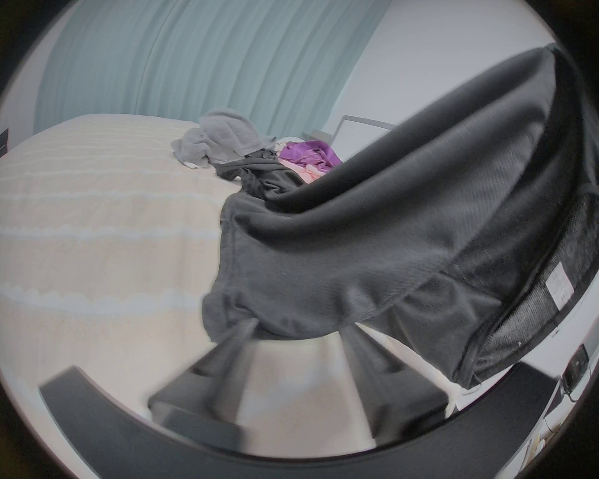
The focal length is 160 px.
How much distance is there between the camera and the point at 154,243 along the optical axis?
117 mm

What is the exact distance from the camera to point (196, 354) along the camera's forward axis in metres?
0.076

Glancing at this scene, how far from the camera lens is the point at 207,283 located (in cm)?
11.8

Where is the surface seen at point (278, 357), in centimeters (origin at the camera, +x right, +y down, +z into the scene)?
(-1.4, 8.1, 9.5)

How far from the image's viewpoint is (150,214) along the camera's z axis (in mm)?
136

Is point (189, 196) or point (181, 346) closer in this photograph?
point (181, 346)

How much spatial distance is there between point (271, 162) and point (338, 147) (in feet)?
3.752

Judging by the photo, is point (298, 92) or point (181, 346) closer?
point (181, 346)

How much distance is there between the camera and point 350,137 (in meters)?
1.056

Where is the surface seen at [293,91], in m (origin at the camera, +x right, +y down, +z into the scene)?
(-0.049, -1.317, 1.124)

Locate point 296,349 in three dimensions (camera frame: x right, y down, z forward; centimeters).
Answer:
(-0.2, 8.1, 10.4)

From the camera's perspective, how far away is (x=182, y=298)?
0.098 meters

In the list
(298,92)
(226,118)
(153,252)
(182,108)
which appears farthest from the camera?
(298,92)

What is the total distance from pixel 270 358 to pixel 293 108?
5.698 ft

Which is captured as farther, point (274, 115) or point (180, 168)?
point (274, 115)

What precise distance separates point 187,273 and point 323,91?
1822mm

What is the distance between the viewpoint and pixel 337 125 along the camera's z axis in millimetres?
1246

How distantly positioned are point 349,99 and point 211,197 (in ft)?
5.194

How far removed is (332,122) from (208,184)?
1.541 metres

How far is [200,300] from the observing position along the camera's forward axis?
10.4 centimetres

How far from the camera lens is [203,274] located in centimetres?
12.2

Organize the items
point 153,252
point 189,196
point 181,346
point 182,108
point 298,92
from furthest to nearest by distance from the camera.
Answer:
1. point 298,92
2. point 182,108
3. point 189,196
4. point 153,252
5. point 181,346

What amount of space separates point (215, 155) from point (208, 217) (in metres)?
0.224
